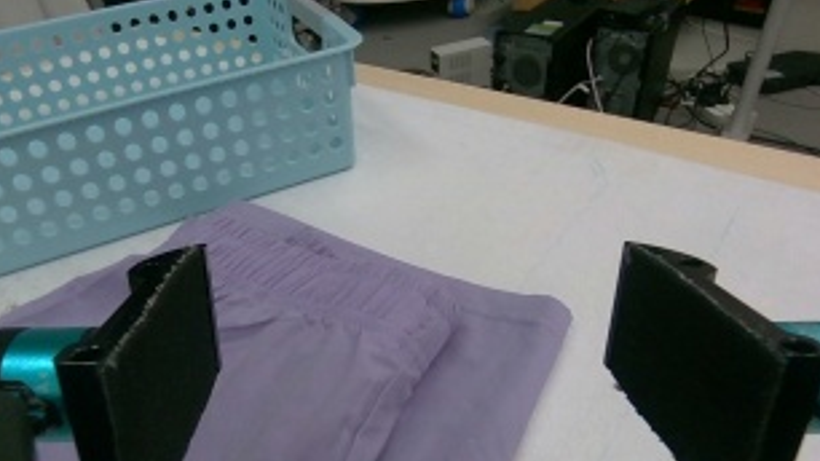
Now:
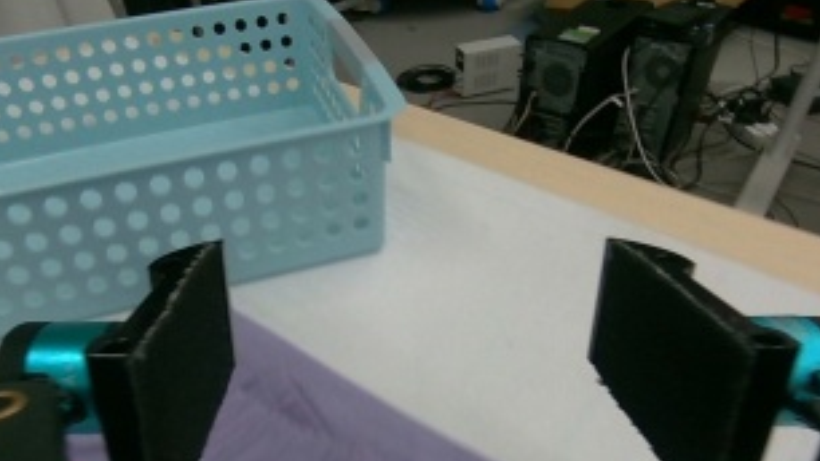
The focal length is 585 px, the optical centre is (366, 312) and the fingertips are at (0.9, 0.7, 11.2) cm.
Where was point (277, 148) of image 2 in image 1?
[244, 82]
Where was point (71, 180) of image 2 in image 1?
[77, 116]
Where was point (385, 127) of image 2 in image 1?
[349, 56]
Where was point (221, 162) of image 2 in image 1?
[197, 97]
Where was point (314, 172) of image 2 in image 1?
[274, 105]
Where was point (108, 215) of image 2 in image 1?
[109, 148]
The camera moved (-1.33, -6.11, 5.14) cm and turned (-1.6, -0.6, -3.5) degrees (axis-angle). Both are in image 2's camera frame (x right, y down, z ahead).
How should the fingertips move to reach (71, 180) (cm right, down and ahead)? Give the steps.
In image 1: (77, 116)
Lens distortion: small
Corrected for the turn = (77, 116) rotated by (1.6, 0.6, 3.5) degrees = (95, 81)
Disparity in y = 81 - 180 = -99 px
Pixels from centre = 81 - 312 = -231 px
Depth = (focal length * move down - pixels from centre * move ahead) / disparity = (585 * (-6.11) - (-231) * 5.14) / (-99) = (-3574.35 - (-1187.34)) / (-99) = -2387.01 / (-99) = 24.1 cm
Right of the camera = (x - centre x) * depth / focal length = (71 - 366) * 24.1 / 585 = -12.2 cm
Down from the camera = (y - centre y) * depth / focal length = (180 - 312) * 24.1 / 585 = -5.4 cm
Offset = (right, down, depth) - fingertips = (-12.2, -5.4, 24.1) - (0.9, 0.7, 11.2) = (-13.1, -6.1, 12.9) cm
If I closed now, would that point be between the fingertips? no
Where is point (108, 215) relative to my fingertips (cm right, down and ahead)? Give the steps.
In image 1: (109, 148)
Lens distortion: small
Corrected for the turn = (109, 148) rotated by (1.6, 0.6, 3.5) degrees = (125, 116)
Disparity in y = 116 - 215 = -99 px
Pixels from centre = 116 - 312 = -196 px
Depth = (focal length * move down - pixels from centre * move ahead) / disparity = (585 * (-6.11) - (-196) * 5.14) / (-99) = (-3574.35 - (-1007.44)) / (-99) = -2566.91 / (-99) = 25.9 cm
Right of the camera = (x - centre x) * depth / focal length = (108 - 366) * 25.9 / 585 = -11.4 cm
Down from the camera = (y - centre y) * depth / focal length = (215 - 312) * 25.9 / 585 = -4.3 cm
Offset = (right, down, depth) - fingertips = (-11.4, -4.3, 25.9) - (0.9, 0.7, 11.2) = (-12.3, -5.0, 14.7) cm
If I closed now, would that point be between the fingertips? no
